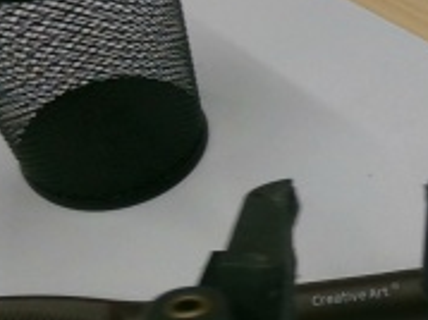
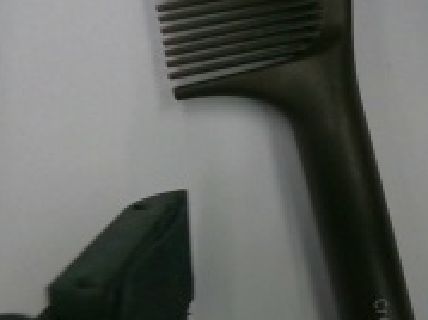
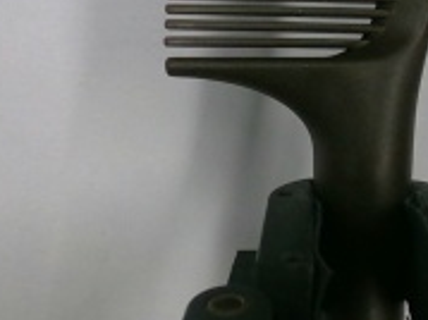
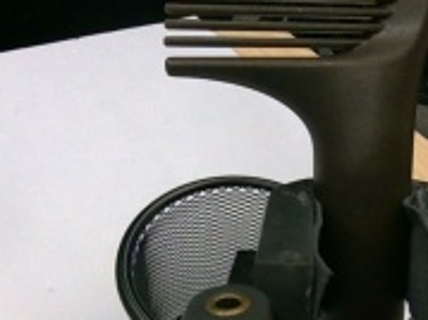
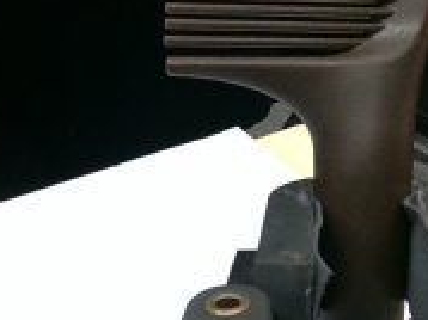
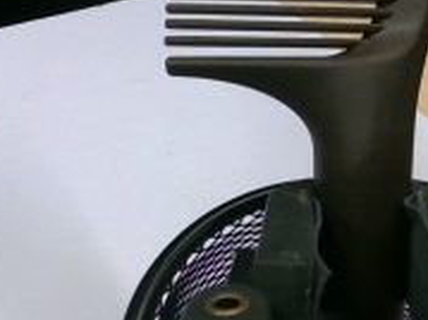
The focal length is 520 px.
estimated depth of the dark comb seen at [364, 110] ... 8.6 centimetres
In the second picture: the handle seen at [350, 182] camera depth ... 12.4 centimetres
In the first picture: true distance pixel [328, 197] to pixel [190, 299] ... 15.1 centimetres
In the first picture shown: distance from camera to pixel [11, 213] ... 23.2 centimetres
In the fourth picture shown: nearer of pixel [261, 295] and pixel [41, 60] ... pixel [261, 295]
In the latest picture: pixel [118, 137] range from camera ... 30.7 centimetres
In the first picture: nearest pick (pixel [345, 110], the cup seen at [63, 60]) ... the cup seen at [63, 60]
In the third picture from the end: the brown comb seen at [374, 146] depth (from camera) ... 8.7 centimetres
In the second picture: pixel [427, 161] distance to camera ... 14.2 centimetres
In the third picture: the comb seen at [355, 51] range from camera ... 8.6 centimetres
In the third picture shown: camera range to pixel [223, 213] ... 13.3 centimetres
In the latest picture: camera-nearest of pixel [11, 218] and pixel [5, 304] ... pixel [5, 304]
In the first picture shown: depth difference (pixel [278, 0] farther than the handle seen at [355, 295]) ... 17.3 centimetres
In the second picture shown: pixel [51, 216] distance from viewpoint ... 13.1 centimetres
